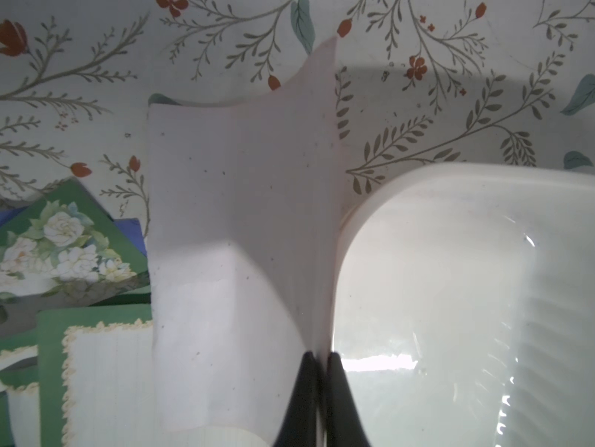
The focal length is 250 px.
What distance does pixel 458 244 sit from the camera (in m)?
0.15

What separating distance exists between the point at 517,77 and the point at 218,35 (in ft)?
0.60

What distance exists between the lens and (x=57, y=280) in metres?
0.14

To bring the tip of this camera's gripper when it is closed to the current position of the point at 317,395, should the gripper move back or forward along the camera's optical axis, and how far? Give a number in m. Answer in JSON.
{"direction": "back", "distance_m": 0.020}

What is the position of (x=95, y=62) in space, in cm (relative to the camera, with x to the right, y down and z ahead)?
(-10.5, -7.9, 14.1)

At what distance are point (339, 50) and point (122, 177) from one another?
0.457 ft

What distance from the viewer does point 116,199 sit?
0.15 metres

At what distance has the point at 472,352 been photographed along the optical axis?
0.15 m

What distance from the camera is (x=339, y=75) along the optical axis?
144 millimetres

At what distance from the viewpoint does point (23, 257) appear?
0.455ft

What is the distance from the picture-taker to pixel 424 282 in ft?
0.48

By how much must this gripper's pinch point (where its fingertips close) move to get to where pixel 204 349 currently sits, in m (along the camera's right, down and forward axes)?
(-0.062, 0.017, 0.054)

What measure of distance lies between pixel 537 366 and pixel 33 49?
1.079ft

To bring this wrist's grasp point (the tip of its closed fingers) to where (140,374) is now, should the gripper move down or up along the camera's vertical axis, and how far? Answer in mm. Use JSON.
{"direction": "down", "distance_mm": 29}

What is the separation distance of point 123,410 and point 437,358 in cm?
18.6

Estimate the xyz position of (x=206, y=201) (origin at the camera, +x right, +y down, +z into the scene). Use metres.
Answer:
(-0.050, -0.012, 0.146)

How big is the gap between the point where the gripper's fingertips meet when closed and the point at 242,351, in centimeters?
7.0

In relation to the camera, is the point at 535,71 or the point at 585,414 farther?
the point at 535,71

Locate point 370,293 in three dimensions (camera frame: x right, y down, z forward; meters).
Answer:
(0.045, 0.039, 0.147)

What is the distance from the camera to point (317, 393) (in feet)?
0.25

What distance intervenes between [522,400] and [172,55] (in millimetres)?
289

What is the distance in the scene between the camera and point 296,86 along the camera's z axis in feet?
0.47

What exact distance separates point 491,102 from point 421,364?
0.16 metres
